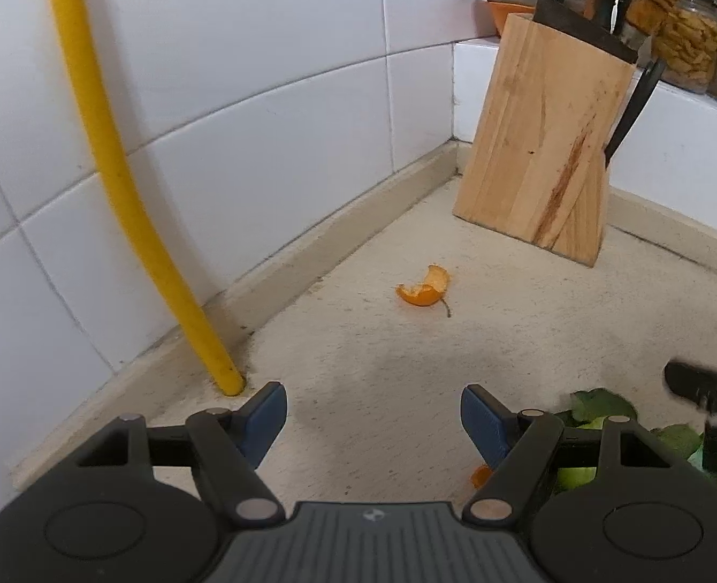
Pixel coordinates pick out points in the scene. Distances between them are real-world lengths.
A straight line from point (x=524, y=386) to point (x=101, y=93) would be 30.7 cm long.
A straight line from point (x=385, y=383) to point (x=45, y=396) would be 23.1 cm long.
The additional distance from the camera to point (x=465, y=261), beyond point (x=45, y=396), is 15.4 cm.
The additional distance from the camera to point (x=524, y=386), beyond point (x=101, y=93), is 9.3 cm.
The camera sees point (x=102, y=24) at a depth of 14.1 cm.
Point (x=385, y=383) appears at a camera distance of 26.1 cm.
